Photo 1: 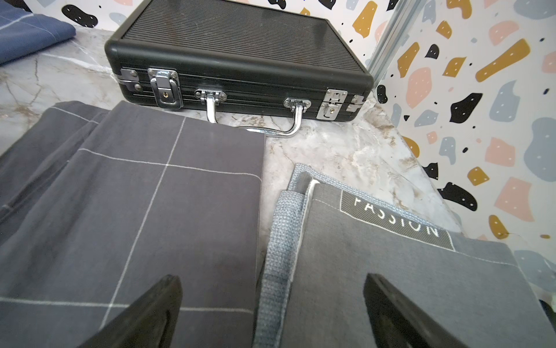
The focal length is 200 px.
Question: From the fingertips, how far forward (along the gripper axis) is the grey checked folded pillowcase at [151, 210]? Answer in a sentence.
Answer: Only counting the approach direction, the grey checked folded pillowcase at [151, 210] is forward of the fingertip plane by 4.9 cm.

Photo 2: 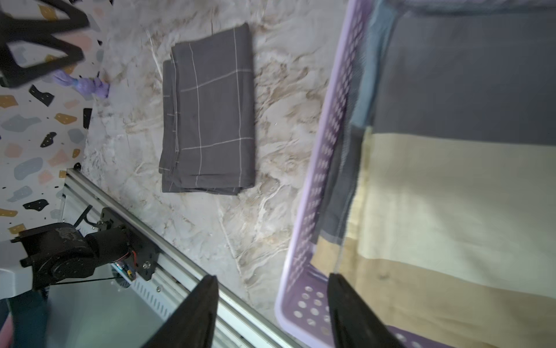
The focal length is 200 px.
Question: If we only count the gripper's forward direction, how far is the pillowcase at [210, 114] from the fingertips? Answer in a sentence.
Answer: Along the tool axis, the pillowcase at [210, 114] sits beyond the tool tip by 27.3 cm.

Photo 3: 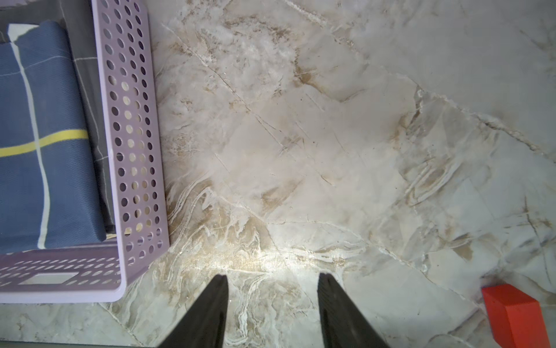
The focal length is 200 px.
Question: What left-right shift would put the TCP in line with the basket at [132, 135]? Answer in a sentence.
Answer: The lateral offset of the basket at [132, 135] from the gripper fingertips is 15.9 cm to the left.

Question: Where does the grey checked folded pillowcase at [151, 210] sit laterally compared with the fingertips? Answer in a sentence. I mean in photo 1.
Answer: With respect to the gripper tips, the lateral displacement of the grey checked folded pillowcase at [151, 210] is 8.8 cm to the left.

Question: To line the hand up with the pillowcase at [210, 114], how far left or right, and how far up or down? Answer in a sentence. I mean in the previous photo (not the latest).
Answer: Aiming the tool tip at the pillowcase at [210, 114] without moving forward requires 11.1 cm to the left and 2.4 cm up.

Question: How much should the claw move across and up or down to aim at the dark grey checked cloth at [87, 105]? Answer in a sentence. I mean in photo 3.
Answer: To line the gripper up with the dark grey checked cloth at [87, 105], it should move 20.2 cm to the left and 5.5 cm up.

